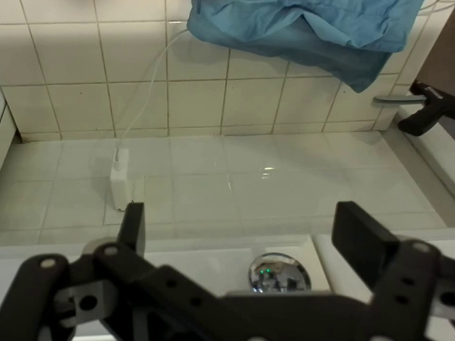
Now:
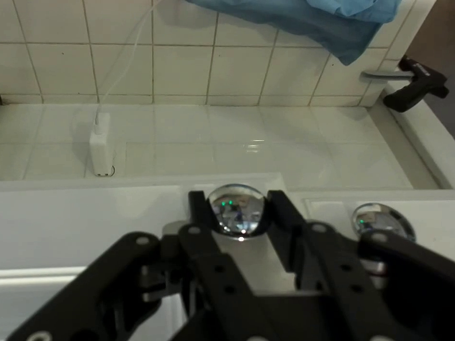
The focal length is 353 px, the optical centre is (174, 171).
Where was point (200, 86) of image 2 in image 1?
[214, 118]
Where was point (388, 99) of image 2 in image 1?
[402, 124]
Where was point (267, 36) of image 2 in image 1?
[278, 68]
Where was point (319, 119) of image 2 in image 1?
[334, 144]
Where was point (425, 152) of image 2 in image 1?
[445, 174]
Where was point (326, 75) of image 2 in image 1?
[338, 102]
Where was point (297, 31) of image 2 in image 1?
[308, 62]
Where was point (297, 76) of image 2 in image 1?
[310, 104]
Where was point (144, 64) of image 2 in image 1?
[159, 99]
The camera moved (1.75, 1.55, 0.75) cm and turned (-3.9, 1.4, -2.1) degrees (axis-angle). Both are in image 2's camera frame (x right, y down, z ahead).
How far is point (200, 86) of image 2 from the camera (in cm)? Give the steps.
Match in image 1: (214, 118)
Lens distortion: small
Corrected for the turn = (214, 118) rotated by (3.9, -1.4, 2.1) degrees = (208, 95)
Disparity in y = 95 − 86 = 9 px, too small to triangulate
Estimated depth ≈ 74.0 cm
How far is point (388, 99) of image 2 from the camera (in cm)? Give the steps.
Match in image 1: (402, 124)
Lens distortion: small
Corrected for the turn = (402, 124) rotated by (3.9, -1.4, 2.1) degrees = (394, 108)
Disparity in y = 108 − 99 = 9 px, too small to triangulate
Estimated depth ≈ 68.5 cm
